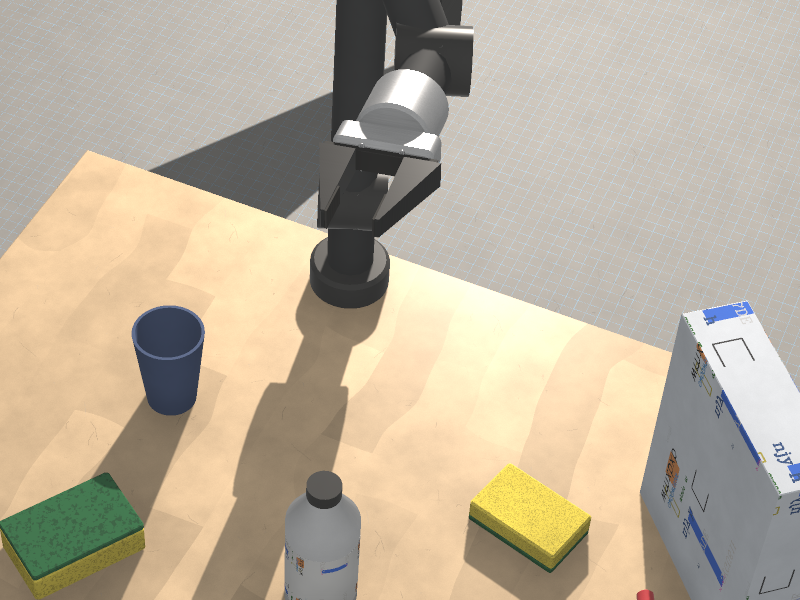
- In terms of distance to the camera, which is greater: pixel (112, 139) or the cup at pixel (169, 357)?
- pixel (112, 139)
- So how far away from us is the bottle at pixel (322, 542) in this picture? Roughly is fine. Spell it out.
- one hundred sixty-three centimetres
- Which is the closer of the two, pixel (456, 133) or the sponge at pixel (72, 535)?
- the sponge at pixel (72, 535)
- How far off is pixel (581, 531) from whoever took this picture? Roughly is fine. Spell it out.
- one hundred seventy-seven centimetres
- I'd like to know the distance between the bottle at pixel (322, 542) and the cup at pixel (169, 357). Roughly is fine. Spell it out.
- twenty-six centimetres
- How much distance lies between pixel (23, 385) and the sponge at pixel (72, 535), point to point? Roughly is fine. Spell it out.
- twenty-two centimetres
